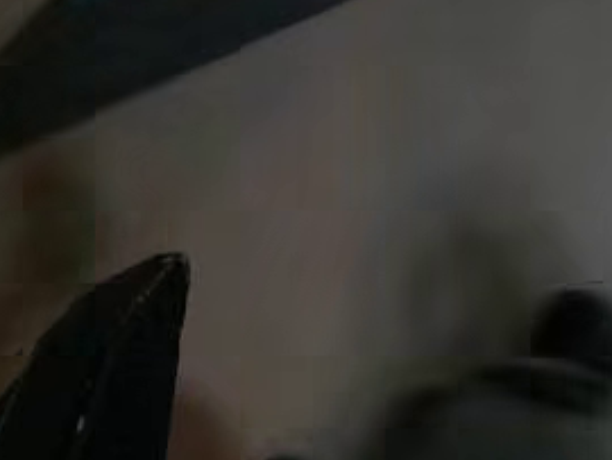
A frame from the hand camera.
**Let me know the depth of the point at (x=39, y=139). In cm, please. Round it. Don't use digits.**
Eighty-five centimetres.

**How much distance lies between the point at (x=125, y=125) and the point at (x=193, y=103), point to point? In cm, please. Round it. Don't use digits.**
Seven centimetres.

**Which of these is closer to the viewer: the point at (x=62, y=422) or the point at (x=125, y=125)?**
The point at (x=62, y=422).

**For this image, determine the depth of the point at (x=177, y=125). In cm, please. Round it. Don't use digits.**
Eighty-two centimetres.

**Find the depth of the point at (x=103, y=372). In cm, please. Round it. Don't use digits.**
Nine centimetres.

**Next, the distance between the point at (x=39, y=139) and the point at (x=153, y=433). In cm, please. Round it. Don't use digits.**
Seventy-nine centimetres.

